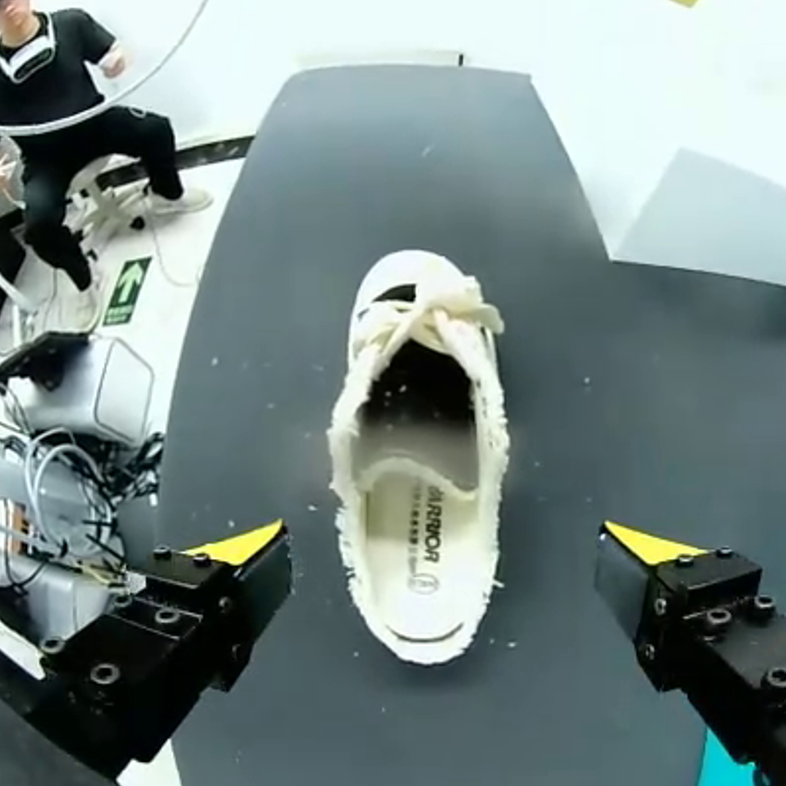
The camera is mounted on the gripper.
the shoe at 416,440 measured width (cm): 8.1
